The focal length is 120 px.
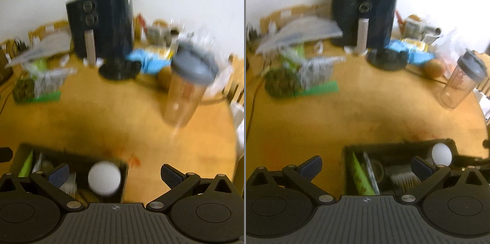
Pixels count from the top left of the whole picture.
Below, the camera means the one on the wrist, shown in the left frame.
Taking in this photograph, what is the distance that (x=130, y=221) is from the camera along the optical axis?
0.040 metres

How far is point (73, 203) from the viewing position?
49 mm

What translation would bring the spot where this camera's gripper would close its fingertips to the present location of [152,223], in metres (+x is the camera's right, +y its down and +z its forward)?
(0.021, 0.002, -0.088)

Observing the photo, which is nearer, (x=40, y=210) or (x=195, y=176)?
(x=40, y=210)

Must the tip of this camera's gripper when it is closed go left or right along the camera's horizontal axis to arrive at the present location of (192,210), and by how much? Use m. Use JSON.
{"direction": "right", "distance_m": 0.046}

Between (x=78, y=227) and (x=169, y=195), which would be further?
(x=169, y=195)

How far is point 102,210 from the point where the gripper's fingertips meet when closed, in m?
0.078

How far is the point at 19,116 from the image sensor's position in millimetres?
245

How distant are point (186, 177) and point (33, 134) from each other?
0.309 metres

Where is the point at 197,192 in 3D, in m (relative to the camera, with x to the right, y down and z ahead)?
(0.065, 0.058, 0.069)

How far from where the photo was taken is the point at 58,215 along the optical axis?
0.124 ft

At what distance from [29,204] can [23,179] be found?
0.036 m

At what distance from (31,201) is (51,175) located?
40mm

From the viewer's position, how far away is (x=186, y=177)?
82mm

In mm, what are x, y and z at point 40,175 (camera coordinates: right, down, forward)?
(-67, 43, 70)

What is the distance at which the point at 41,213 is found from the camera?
0.035 meters

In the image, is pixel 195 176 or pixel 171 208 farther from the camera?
pixel 195 176

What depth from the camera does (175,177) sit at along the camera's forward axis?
0.091 metres

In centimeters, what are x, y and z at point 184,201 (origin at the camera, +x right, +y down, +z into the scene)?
(3.9, 4.7, 5.0)

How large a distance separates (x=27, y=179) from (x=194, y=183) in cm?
13.3

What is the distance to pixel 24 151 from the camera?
0.191 meters

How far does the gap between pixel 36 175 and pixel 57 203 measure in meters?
0.037

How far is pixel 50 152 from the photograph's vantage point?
0.661ft

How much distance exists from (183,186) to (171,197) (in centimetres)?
1.7
